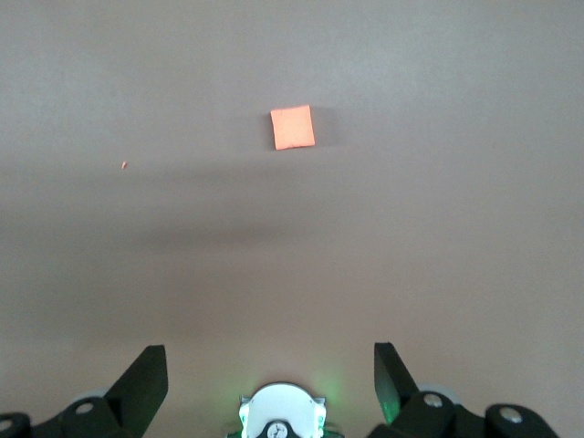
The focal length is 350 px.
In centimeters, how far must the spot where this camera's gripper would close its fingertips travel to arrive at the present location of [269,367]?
63.2

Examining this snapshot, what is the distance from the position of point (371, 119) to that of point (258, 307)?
414mm

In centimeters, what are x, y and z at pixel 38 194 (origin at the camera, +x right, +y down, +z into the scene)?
(-47.5, -4.8, 64.9)

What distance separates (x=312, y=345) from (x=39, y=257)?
56.9cm

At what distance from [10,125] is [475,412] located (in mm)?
1076

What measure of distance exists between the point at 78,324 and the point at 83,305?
0.165 ft

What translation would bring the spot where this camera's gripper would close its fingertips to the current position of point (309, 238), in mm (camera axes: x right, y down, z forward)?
(39, -26, 494)

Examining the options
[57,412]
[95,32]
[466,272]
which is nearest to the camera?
[95,32]

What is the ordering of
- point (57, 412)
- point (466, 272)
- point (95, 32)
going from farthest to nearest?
point (57, 412) > point (466, 272) > point (95, 32)

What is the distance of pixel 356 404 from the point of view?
0.763m

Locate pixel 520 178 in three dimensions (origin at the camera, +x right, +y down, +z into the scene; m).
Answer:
(0.395, -0.073, 0.611)

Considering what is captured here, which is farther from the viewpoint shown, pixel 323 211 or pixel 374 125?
pixel 323 211

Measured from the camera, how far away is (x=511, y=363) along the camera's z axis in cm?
71.9

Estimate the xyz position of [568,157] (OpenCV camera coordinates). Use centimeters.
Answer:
(46.7, -10.8, 59.7)

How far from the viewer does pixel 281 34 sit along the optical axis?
56.0cm

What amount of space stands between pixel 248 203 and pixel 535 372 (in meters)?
0.682

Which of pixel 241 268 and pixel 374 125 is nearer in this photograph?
pixel 374 125

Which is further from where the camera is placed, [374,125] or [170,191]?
[170,191]

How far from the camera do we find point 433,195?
62.6 centimetres

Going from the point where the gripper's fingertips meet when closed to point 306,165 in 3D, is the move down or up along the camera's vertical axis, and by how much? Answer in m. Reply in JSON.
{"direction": "up", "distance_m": 0.156}

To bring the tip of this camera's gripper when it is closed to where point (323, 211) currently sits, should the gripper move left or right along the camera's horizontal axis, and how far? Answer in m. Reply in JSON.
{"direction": "right", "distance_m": 0.064}

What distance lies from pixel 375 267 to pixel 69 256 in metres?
0.593

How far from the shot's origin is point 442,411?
9.8 centimetres

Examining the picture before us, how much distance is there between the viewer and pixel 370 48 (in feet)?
1.842

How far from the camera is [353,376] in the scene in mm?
741

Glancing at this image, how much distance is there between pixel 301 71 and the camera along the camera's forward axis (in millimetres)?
575

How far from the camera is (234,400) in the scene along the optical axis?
2.530ft
